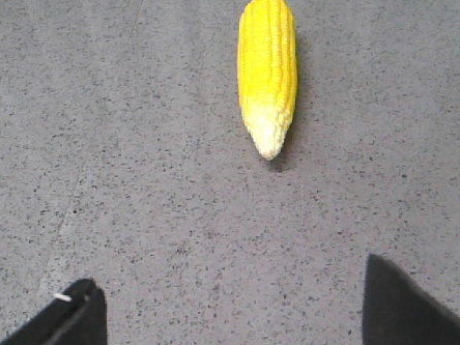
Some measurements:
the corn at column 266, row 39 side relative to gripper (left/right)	right
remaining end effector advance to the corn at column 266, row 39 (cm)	32
